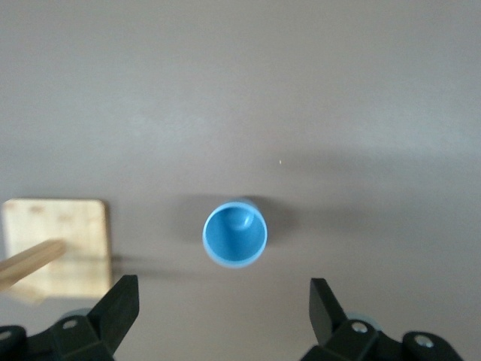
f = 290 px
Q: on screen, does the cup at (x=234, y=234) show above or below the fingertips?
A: Above.
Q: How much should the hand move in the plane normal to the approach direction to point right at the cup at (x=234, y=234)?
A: 0.002 metres to the left, then 0.039 metres down.
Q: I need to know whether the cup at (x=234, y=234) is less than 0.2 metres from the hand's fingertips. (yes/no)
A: No.
